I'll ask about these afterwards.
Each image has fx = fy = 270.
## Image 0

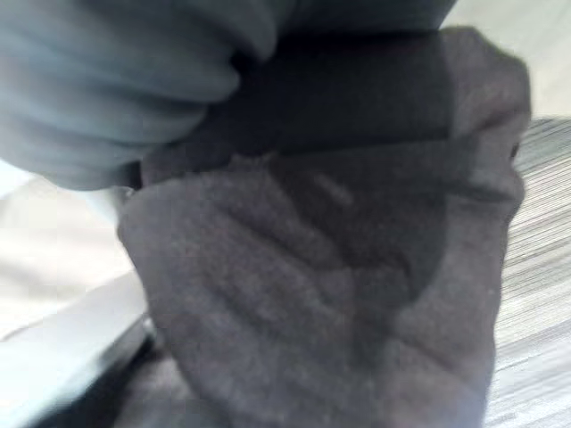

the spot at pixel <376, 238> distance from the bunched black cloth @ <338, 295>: 20 mm
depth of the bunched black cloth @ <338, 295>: 74 mm
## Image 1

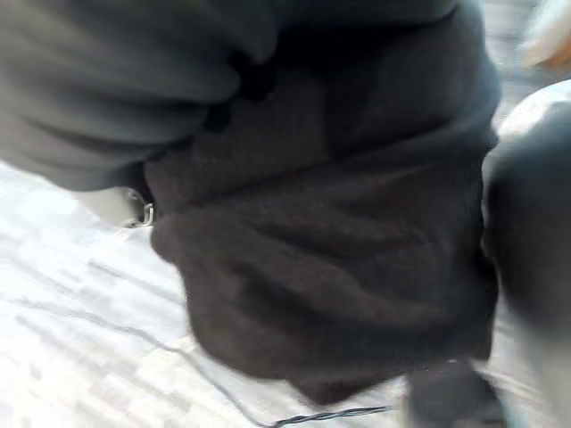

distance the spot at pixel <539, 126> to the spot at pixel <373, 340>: 111 mm
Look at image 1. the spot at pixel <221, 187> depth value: 71 mm
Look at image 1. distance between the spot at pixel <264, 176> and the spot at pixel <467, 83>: 57 mm
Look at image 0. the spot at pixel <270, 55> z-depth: 70 mm
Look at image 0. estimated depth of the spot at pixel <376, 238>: 80 mm
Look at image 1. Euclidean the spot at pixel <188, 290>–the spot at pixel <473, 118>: 95 mm
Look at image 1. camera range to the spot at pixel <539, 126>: 108 mm
